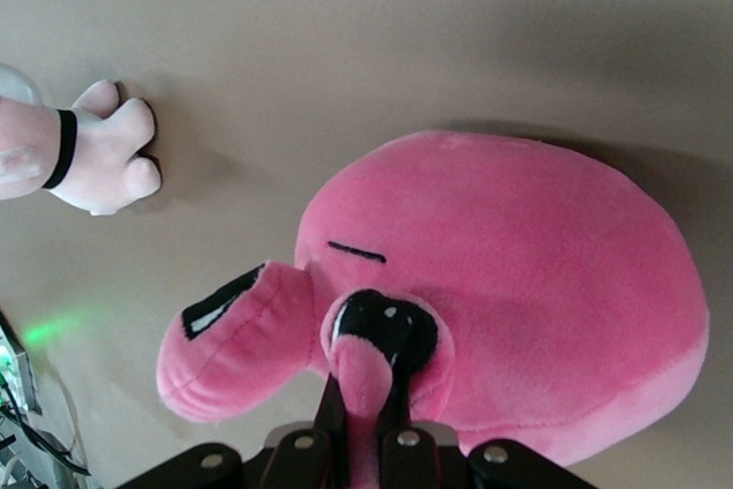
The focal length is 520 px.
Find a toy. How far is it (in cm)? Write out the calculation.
Position in the image: (535, 274)
Edges: (157, 378), (689, 253)
Size in the image = √((689 − 157)² + (378 − 253)²) = 546 px
Real size ≈ 21.0 cm
Depth = focal length × real size / size in the image = 520 × 21.0 / 546 = 20.0 cm
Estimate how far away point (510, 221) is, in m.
0.206
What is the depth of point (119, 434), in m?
0.819
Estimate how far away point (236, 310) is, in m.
0.192
